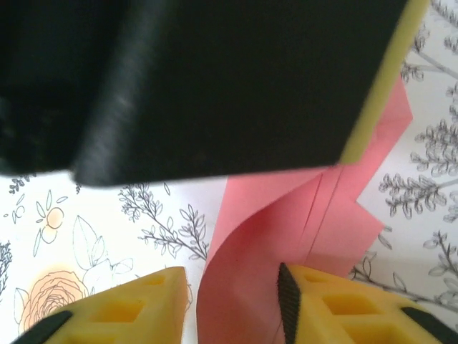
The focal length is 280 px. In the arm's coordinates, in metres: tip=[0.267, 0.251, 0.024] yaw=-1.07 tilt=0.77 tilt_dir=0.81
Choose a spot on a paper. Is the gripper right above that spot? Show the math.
Paper: pixel (271, 216)
Going straight down, the gripper lands at: (238, 277)
Gap right in the picture ≈ 0.012 m
Gap up in the picture ≈ 0.021 m
Picture right, in the arm's axes = (cos(yaw), sin(yaw)) = (cos(-1.07), sin(-1.07)) = (0.480, -0.877)
Picture up, in the arm's axes = (-sin(yaw), cos(yaw)) = (0.877, 0.480)
Move = gap right × picture right + gap up × picture up = 0.012 × (0.480, -0.877) + 0.021 × (0.877, 0.480) = (0.024, 0.000) m
Goal = tip + move = (0.267, 0.251) + (0.024, 0.000) = (0.291, 0.251) m
Length of the move = √(0.024² + 0.000²) = 0.024 m
Lined up (within 0.02 m)? 0.024 ≥ 0.02, so no
